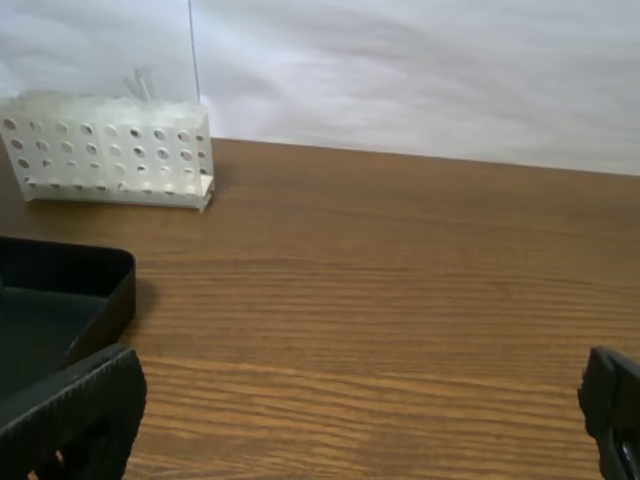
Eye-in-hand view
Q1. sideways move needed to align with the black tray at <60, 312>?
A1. 8.8 in to the left

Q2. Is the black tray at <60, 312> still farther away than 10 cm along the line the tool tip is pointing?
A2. yes

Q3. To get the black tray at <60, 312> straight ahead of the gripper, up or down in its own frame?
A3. down

